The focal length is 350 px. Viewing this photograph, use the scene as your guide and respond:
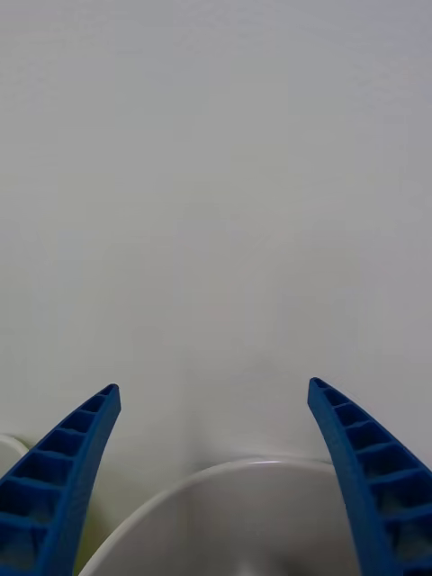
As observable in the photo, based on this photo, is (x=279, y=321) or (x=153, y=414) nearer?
(x=279, y=321)

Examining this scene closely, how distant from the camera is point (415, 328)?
199mm

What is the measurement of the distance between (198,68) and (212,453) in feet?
0.783

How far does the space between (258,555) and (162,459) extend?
0.293 ft

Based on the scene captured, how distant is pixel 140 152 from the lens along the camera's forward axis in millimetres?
206

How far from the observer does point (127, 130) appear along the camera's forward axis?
205 millimetres

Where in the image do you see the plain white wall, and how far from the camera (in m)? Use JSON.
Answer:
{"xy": [216, 180], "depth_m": 0.201}

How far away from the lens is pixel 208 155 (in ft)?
0.655

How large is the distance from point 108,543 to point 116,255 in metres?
0.164

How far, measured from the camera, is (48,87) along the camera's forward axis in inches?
8.12

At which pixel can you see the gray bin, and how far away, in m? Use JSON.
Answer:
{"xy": [243, 468], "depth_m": 0.221}

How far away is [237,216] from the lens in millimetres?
203

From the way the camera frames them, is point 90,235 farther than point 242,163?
Yes

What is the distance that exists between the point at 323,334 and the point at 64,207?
0.583ft

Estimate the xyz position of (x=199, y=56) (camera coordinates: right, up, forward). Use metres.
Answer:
(-0.008, 0.126, 0.190)

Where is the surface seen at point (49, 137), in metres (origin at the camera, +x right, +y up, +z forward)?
(-0.100, 0.092, 0.213)

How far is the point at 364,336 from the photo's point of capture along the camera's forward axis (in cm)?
20.3

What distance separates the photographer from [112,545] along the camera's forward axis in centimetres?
19.1
